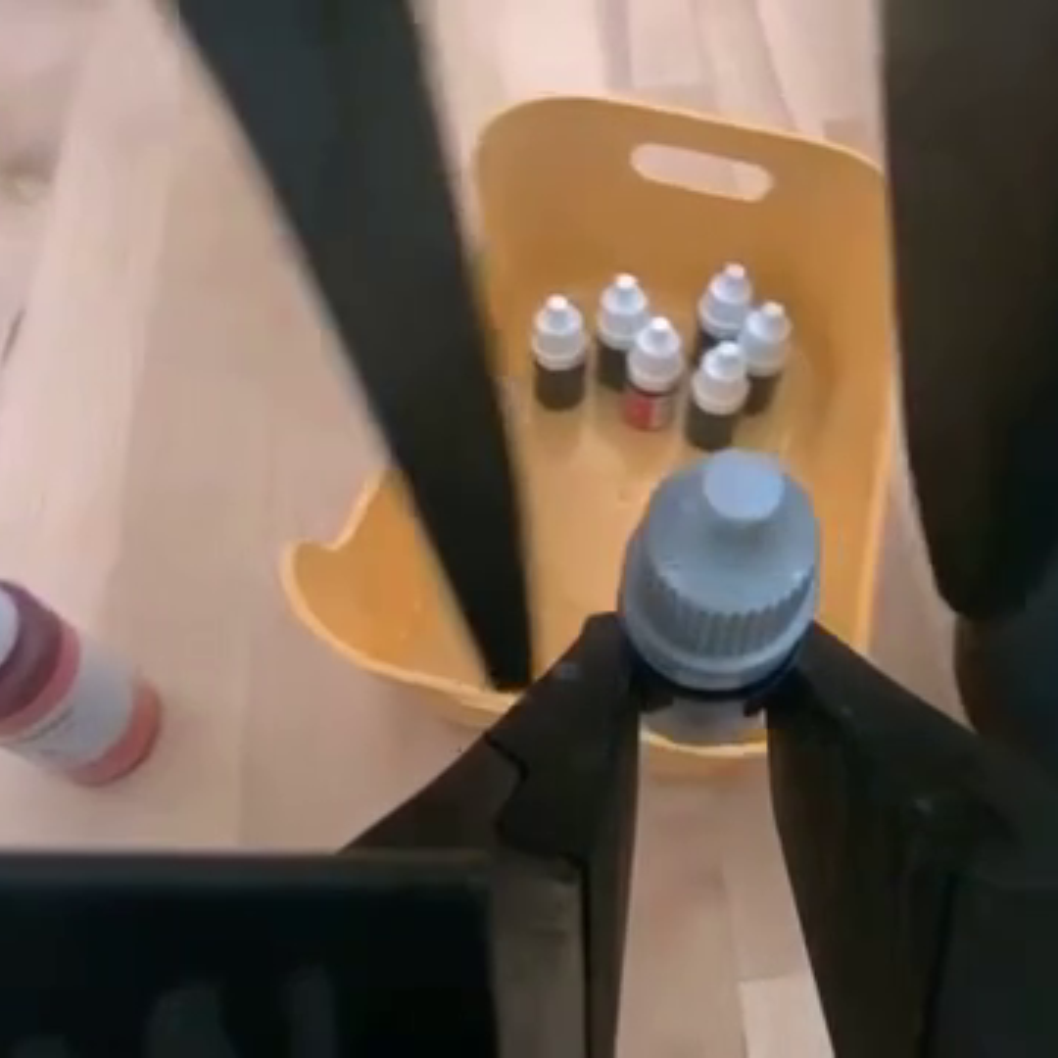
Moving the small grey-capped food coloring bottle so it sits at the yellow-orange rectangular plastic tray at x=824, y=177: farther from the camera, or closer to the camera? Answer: farther
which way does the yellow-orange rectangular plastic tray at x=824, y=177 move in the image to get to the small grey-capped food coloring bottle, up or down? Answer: down
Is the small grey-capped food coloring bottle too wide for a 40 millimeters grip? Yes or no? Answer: no
